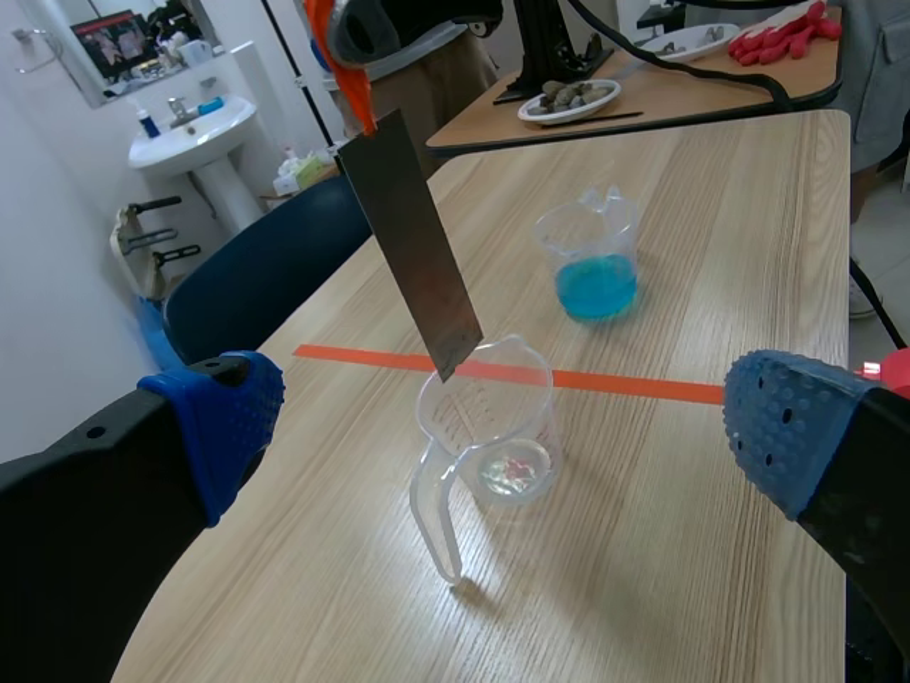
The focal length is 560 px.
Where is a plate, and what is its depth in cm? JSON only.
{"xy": [573, 114], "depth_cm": 92.3}
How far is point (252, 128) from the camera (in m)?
2.38
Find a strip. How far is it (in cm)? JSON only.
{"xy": [690, 392], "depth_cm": 42.6}
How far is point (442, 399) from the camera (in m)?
0.40
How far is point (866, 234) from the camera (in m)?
1.66
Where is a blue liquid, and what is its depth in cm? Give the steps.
Location: (595, 288)
Edges: (559, 297), (636, 278)
Size in pixels = sqrt((636 - 559)^2 + (297 - 278)^2) = 79 px
Real size: about 7.2 cm
Distance = focal length * real size / size in pixels = 560 * 7.2 / 79 = 51.0 cm
